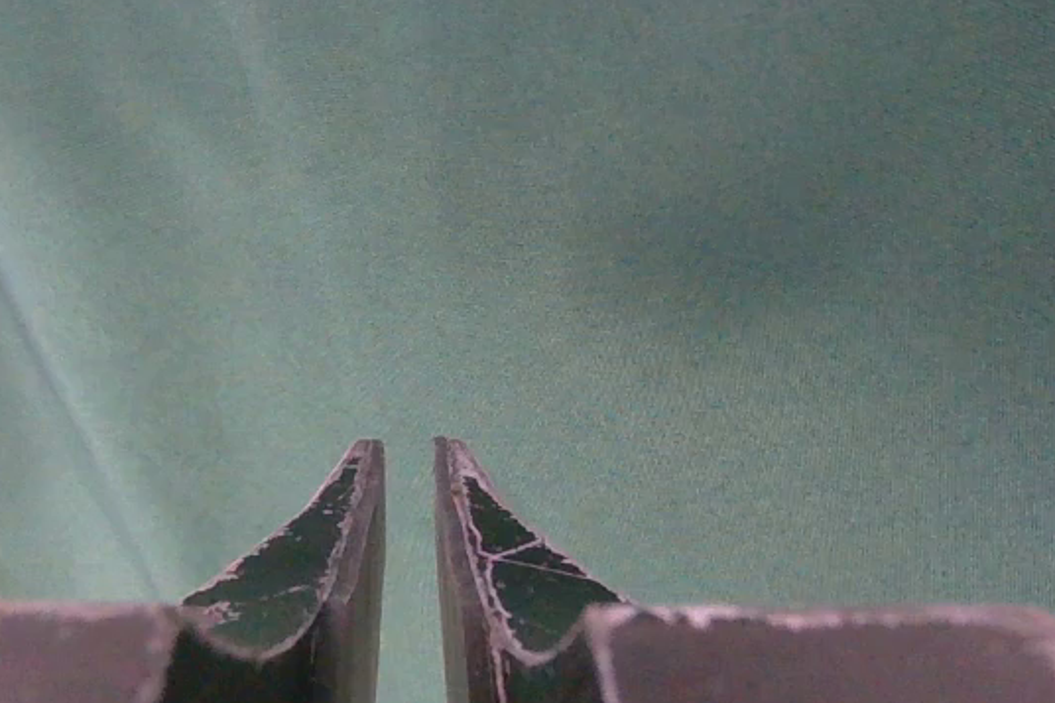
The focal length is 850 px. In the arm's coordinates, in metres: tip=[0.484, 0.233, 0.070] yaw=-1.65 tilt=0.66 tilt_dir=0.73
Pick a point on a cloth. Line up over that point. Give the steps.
Cloth: pixel (705, 191)
Spot straight below the gripper: (522, 343)
Offset right in the picture ~ 0.035 m
Offset up in the picture ~ 0.039 m
Picture right, in the arm's axes = (cos(yaw), sin(yaw)) = (cos(-1.65), sin(-1.65)) = (-0.079, -0.997)
Picture up, in the arm's axes = (-sin(yaw), cos(yaw)) = (0.997, -0.079)
Move = offset right * picture right + offset up * picture up = 0.035 * (-0.079, -0.997) + 0.039 * (0.997, -0.079) = (0.036, -0.038) m
Target = tip + move = (0.484, 0.233) + (0.036, -0.038) = (0.520, 0.195) m
Distance to move = sqrt(0.036**2 + (-0.038)**2) = 0.052 m
Lined up before the move (within 0.02 m)? 0.052 >= 0.02, so no
